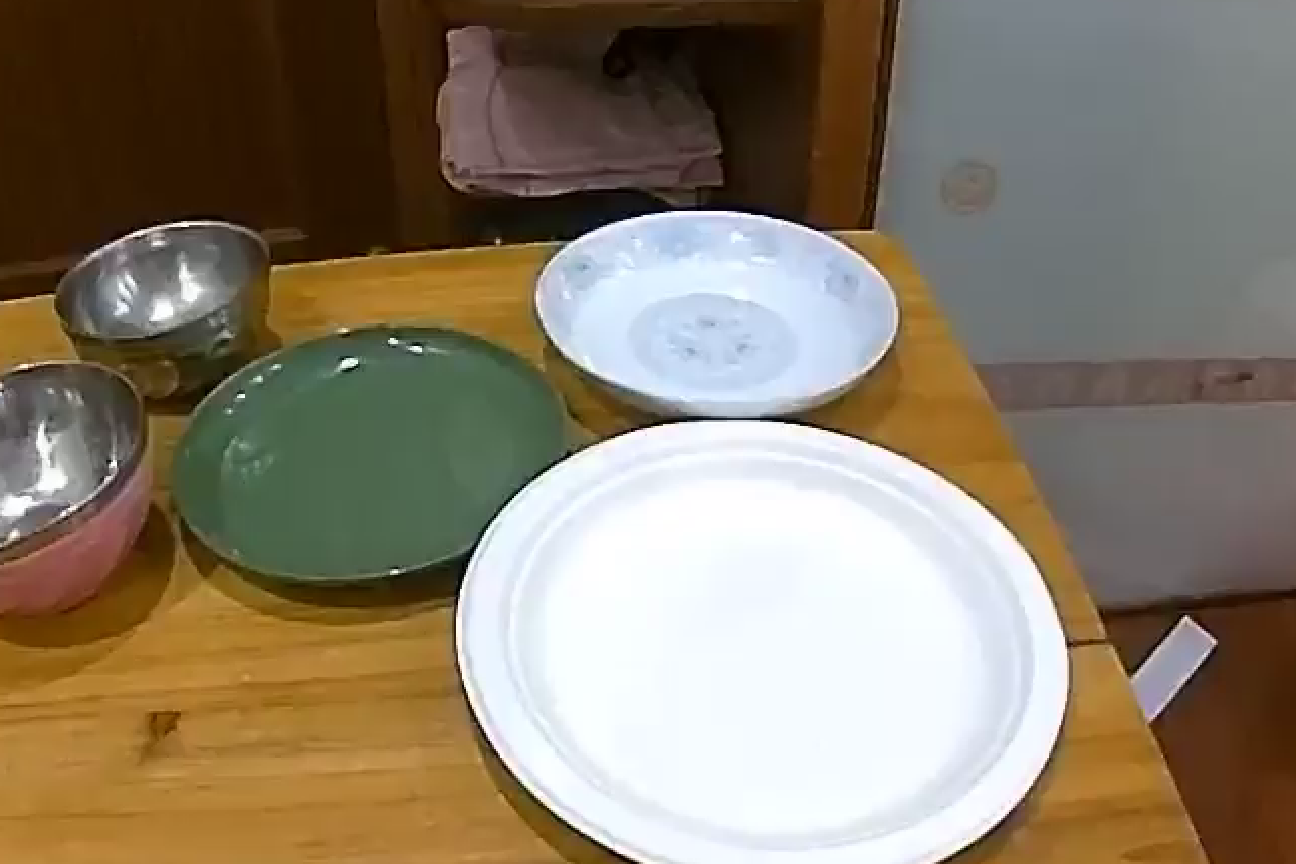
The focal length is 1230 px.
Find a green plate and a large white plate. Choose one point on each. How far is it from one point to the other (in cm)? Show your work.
Green plate: pixel (366, 453), depth: about 55.0 cm
Large white plate: pixel (756, 652), depth: about 46.6 cm
Offset across the image: about 18.3 cm
Depth offset = 55.0 - 46.6 = 8.4 cm
Straight-line distance = sqrt(offset across the image^2 + depth offset^2) = sqrt(18.3^2 + 8.4^2) = 20.1 cm
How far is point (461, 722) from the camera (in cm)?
45.1
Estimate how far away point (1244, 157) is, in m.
0.936
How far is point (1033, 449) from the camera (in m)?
1.176
